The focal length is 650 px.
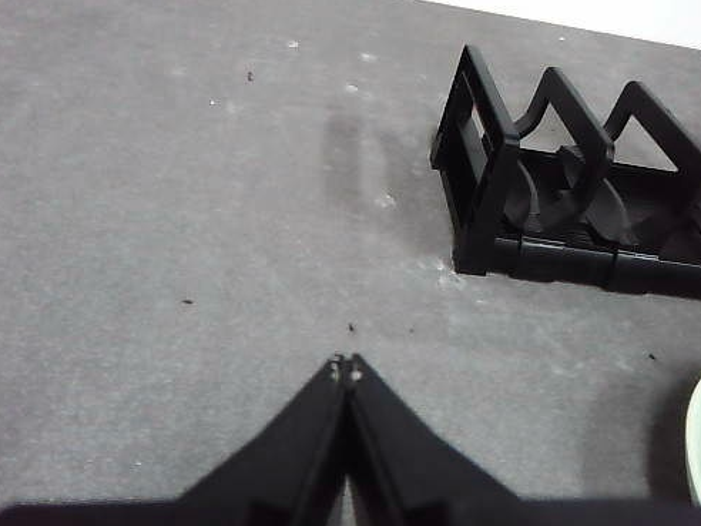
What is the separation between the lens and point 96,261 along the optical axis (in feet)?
0.952

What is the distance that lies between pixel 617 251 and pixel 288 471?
0.291m

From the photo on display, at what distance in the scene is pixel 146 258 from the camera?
298 millimetres

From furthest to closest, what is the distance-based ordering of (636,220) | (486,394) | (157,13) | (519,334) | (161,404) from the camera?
1. (157,13)
2. (636,220)
3. (519,334)
4. (486,394)
5. (161,404)

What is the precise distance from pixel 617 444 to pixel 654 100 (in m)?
0.202

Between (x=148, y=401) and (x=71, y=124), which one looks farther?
(x=71, y=124)

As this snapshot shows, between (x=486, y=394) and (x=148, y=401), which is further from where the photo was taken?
(x=486, y=394)

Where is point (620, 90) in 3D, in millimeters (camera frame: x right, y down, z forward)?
(243, -156, 584)

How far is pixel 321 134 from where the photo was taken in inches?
16.49

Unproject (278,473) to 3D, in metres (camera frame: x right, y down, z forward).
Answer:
(-0.009, 0.027, 0.085)

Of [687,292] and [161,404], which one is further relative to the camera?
[687,292]

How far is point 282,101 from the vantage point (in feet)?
1.453

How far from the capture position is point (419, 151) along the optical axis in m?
0.424

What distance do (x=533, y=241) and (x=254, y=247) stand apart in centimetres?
14.1

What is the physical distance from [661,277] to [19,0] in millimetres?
490

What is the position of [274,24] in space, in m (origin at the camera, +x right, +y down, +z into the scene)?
(-0.065, -0.204, 0.551)

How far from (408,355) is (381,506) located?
7.68 inches

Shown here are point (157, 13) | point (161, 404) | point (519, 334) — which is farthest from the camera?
point (157, 13)

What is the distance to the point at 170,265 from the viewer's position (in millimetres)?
297

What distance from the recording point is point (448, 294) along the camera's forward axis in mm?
317

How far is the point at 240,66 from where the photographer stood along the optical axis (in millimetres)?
475

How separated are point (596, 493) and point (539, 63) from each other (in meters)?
0.455

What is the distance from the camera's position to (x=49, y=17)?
0.476m
